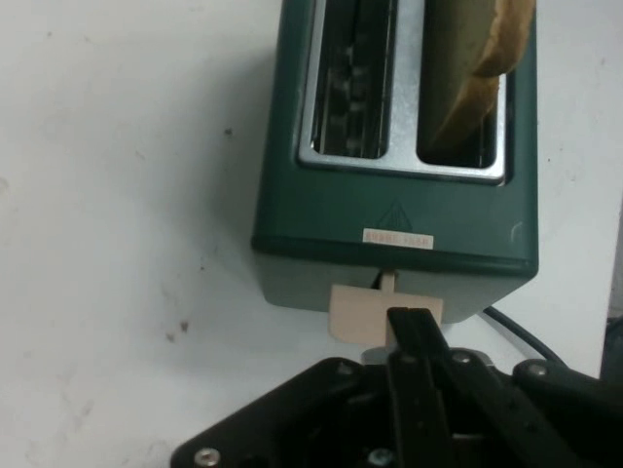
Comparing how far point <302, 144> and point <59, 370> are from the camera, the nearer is point <302, 144>.
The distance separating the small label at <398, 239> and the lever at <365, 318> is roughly 1.5 inches.
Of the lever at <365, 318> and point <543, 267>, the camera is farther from point <543, 267>.
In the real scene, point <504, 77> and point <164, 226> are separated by 9.9 inches, point to point.
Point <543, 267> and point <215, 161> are 9.6 inches apart.
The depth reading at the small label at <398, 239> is 9.9 inches.
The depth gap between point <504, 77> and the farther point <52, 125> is 6.5 inches.
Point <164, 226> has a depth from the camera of 16.5 inches.
